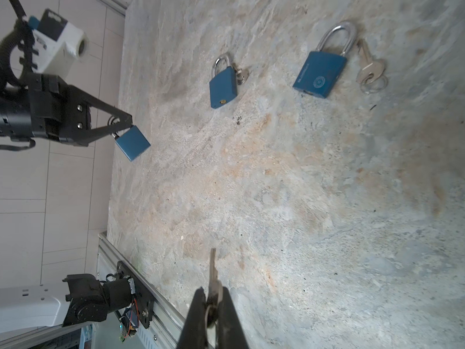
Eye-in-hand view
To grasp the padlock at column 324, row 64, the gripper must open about 3 cm.
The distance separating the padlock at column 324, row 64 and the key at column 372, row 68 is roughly 4 cm.
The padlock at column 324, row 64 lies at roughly 19 cm from the camera.
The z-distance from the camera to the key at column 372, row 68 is 17 cm.
